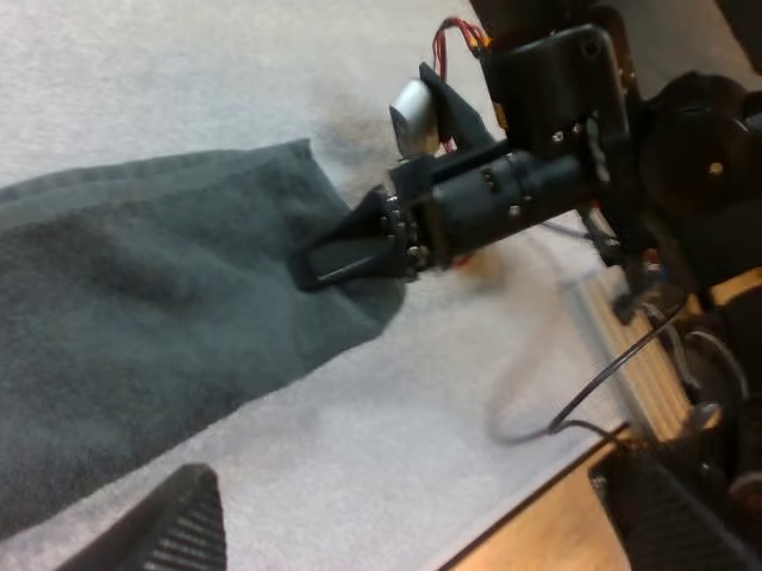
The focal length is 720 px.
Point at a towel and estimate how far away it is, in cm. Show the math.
Location: (144, 322)
Opposite edges: (69, 172), (208, 424)
Span in pixels = √((208 - 69)² + (424 - 172)²) = 288 px
True span ≈ 14.9 cm
Depth = focal length · true span / span in pixels = 720 · 14.9 / 288 = 37.2 cm
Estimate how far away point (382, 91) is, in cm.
58.5
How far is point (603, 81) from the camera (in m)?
0.385
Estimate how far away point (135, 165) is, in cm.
40.6
